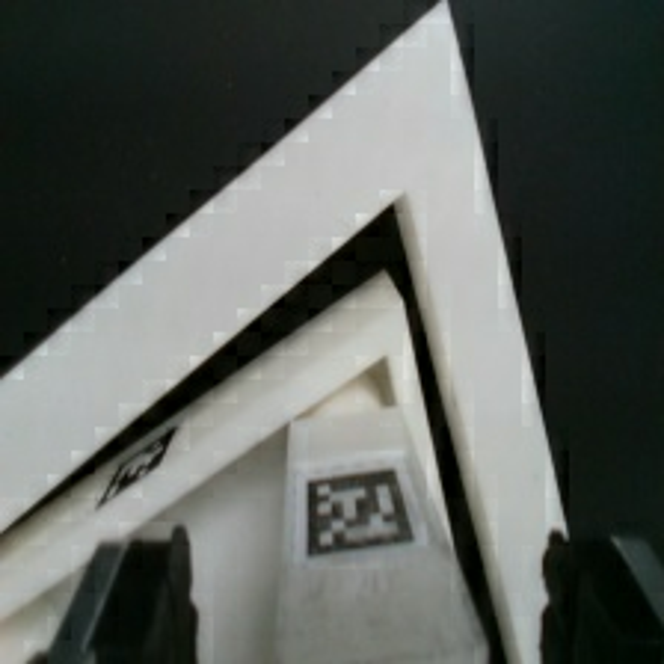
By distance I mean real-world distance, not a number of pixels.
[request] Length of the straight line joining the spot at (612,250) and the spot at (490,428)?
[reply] My estimate is 6 cm.
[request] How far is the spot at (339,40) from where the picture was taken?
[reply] I'd estimate 14 cm.
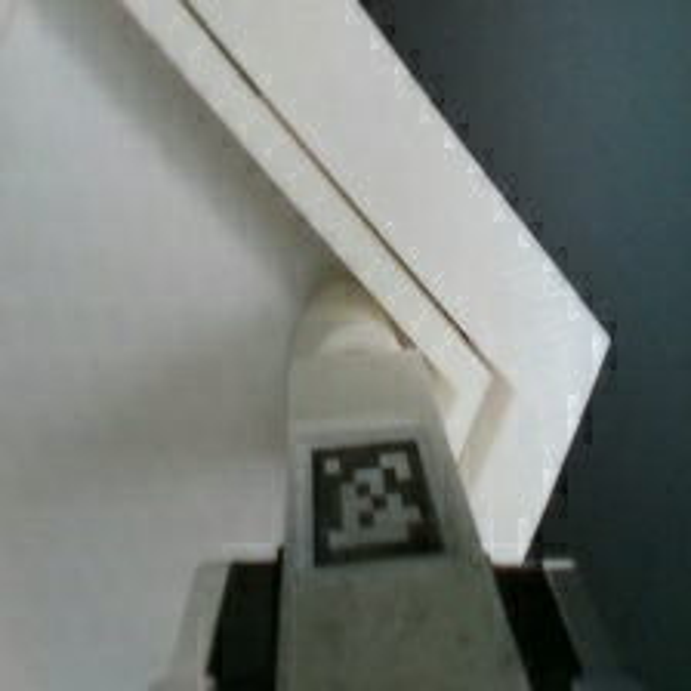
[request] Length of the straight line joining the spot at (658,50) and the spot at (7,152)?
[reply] My estimate is 18 cm.
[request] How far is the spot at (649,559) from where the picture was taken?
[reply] I'd estimate 18 cm.
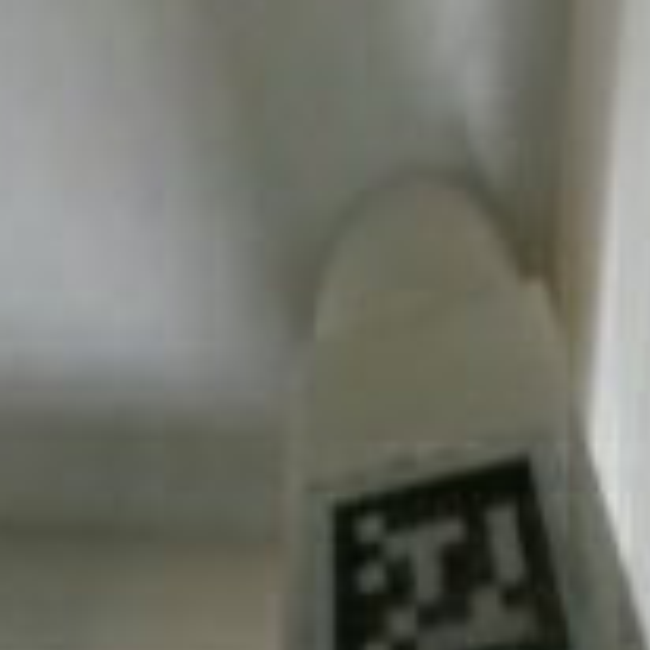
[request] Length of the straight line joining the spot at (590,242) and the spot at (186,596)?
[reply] My estimate is 7 cm.
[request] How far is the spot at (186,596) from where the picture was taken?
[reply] I'd estimate 15 cm.
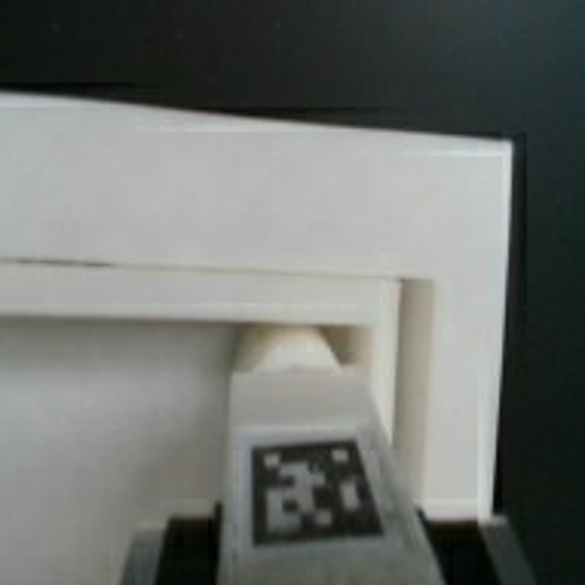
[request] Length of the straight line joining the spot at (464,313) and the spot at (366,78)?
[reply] My estimate is 5 cm.
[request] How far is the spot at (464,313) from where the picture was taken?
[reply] I'd estimate 12 cm.
